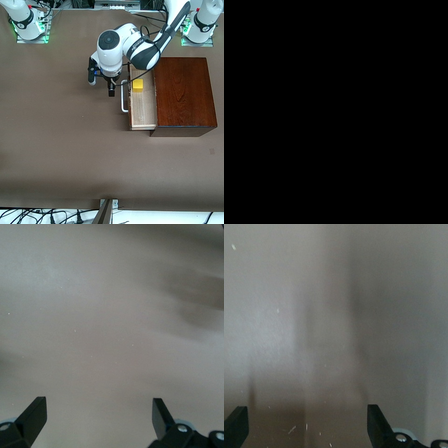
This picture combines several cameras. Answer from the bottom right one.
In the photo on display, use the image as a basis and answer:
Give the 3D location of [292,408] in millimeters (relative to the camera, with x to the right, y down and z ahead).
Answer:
(-66, 109, 302)

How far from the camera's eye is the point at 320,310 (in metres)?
0.288

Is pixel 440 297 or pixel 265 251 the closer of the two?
pixel 265 251

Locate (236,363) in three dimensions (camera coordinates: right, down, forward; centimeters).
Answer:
(-14.4, 4.1, 28.5)

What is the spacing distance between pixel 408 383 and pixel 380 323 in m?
0.102

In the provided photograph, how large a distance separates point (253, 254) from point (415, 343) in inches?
10.41

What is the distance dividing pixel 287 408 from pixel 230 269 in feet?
0.709

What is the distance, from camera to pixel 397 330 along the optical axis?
304mm

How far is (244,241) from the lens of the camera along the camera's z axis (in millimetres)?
266

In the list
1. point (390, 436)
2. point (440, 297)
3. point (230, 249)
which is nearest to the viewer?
point (390, 436)

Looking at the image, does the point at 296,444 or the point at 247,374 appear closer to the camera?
the point at 247,374

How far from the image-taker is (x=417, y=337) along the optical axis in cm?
30.9

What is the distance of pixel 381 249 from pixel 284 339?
0.186 meters

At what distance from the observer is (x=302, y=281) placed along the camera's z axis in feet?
0.921

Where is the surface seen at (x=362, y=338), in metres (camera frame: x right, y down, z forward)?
(0.038, 0.004, 0.300)

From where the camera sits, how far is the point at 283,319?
284 millimetres

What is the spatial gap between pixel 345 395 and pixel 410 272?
20.3 centimetres

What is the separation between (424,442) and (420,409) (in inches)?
2.21

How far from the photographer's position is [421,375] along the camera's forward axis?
317mm

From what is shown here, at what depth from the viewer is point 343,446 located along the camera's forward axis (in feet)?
1.043

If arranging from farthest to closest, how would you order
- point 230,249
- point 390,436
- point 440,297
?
point 440,297 → point 230,249 → point 390,436

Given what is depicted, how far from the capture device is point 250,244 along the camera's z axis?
26.7cm
